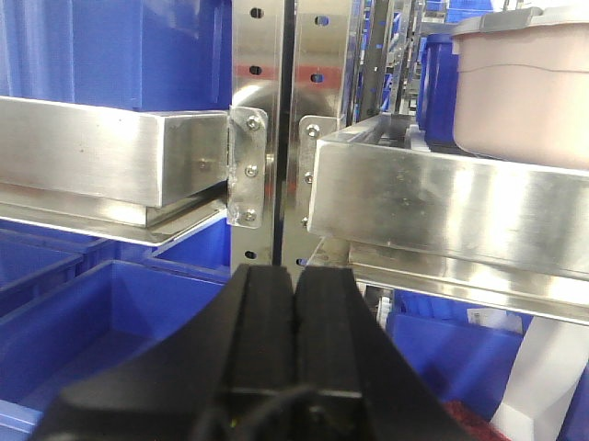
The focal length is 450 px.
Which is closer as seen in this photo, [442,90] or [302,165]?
[302,165]

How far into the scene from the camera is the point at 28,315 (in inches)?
31.26

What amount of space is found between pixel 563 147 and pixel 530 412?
69.5cm

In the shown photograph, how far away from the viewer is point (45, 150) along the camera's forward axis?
0.347 meters

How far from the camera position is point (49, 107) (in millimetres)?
336

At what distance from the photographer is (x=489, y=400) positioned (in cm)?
98.6

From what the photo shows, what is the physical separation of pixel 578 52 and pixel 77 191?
1.479ft

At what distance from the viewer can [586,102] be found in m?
0.426

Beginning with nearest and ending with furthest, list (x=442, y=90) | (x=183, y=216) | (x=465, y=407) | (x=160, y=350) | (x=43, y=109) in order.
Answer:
1. (x=160, y=350)
2. (x=43, y=109)
3. (x=183, y=216)
4. (x=442, y=90)
5. (x=465, y=407)

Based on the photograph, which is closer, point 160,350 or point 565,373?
point 160,350

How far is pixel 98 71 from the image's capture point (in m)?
0.425

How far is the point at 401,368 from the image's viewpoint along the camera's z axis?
0.075 m

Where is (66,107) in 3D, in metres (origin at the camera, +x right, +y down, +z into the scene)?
(-0.158, -0.068, 0.333)

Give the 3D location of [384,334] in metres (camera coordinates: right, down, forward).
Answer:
(0.019, 0.025, 0.085)

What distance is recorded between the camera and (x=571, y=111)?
435 millimetres

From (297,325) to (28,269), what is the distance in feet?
3.257

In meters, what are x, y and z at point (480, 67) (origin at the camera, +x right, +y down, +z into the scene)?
(0.224, -0.152, 0.520)

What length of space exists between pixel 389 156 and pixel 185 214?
0.692ft

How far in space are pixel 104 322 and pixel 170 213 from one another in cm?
68.7

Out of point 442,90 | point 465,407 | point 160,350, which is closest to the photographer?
point 160,350

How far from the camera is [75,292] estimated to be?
893 millimetres

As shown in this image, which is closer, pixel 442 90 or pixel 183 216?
pixel 183 216

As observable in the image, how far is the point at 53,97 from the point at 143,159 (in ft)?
0.408
